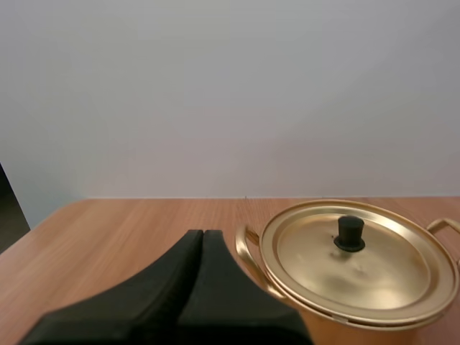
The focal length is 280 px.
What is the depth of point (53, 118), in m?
0.474
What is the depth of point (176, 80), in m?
0.436
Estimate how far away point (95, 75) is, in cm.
43.9
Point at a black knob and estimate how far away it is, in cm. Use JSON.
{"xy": [348, 240], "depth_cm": 25.2}
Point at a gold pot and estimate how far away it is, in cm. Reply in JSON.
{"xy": [379, 276], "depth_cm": 22.8}
